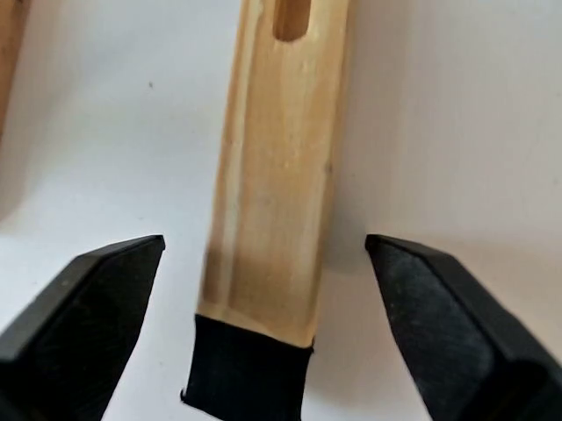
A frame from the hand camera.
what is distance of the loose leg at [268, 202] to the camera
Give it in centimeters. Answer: Approximately 8.8 cm.
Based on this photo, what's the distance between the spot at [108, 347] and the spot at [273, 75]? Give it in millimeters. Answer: That's roughly 93 mm.
